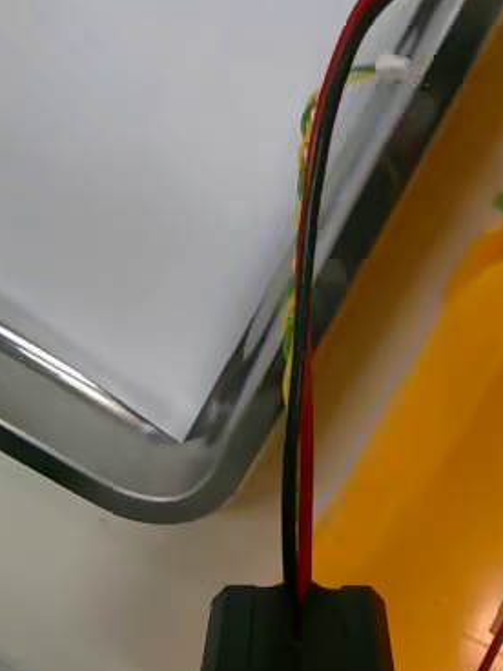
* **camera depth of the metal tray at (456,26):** 16 cm
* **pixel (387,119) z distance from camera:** 18 cm
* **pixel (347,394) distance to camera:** 24 cm
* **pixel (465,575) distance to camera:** 26 cm
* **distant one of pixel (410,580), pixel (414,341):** Pixel (410,580)
